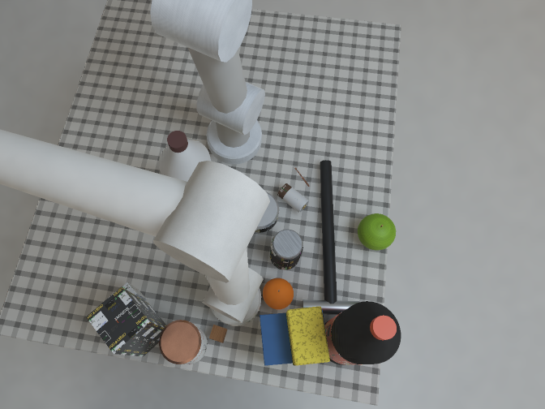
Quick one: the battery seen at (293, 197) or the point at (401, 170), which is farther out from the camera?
That's the point at (401, 170).
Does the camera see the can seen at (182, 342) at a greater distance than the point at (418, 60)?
No.
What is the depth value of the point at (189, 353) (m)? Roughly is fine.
Roughly 0.76 m.
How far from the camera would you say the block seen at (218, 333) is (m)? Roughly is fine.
It's about 0.85 m away.
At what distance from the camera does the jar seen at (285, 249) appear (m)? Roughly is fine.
Its depth is about 0.84 m.
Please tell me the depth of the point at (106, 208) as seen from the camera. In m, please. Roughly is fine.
Approximately 0.42 m.
